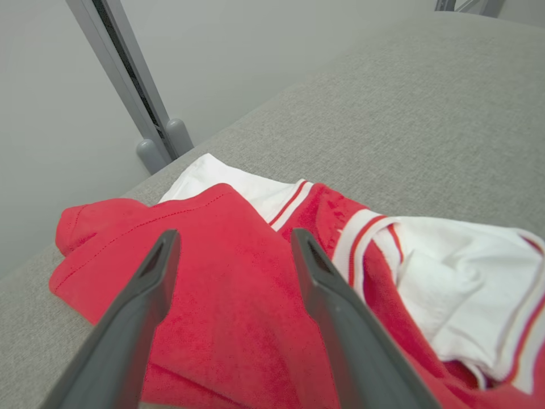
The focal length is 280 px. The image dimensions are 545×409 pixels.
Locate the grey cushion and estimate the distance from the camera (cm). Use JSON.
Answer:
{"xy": [418, 113], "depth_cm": 29.7}

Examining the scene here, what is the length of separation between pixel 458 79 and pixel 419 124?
9.9 centimetres

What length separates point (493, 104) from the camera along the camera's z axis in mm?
292

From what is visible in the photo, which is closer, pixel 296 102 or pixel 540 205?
pixel 540 205

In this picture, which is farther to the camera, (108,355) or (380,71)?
(380,71)

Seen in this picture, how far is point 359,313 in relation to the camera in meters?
0.073

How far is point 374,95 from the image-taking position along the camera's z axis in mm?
325

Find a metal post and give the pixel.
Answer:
(129,79)

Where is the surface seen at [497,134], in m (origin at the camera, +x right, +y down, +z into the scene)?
(0.204, -0.063, 0.270)

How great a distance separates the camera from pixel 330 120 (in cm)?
29.9

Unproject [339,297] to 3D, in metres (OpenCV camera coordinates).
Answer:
(0.018, 0.025, 0.077)

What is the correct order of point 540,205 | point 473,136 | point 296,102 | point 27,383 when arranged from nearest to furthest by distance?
point 27,383 → point 540,205 → point 473,136 → point 296,102

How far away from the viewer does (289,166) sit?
0.255 meters

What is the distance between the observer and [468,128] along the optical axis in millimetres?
279

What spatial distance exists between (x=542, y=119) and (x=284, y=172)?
249mm

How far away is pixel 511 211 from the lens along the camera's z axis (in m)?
0.216

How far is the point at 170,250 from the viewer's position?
9.1 centimetres

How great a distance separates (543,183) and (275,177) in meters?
0.213

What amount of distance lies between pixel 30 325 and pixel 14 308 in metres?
0.028

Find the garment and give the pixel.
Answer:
[231,296]
